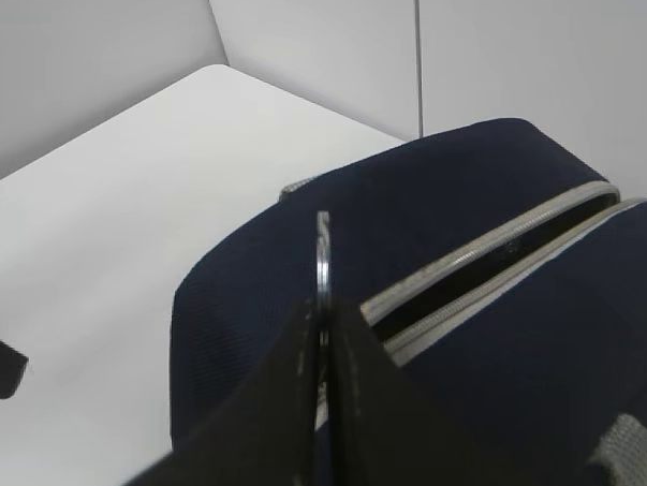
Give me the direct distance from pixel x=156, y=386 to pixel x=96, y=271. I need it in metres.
approximately 0.174 m
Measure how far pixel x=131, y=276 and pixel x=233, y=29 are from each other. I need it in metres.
approximately 0.472 m
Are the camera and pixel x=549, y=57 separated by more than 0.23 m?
yes
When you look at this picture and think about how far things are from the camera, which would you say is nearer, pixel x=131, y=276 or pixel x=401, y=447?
pixel x=401, y=447
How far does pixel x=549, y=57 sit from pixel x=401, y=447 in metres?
approximately 0.456 m
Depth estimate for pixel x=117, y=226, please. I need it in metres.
approximately 0.590 m
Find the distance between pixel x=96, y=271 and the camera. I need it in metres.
approximately 0.543 m
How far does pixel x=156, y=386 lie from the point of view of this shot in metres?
approximately 0.428 m
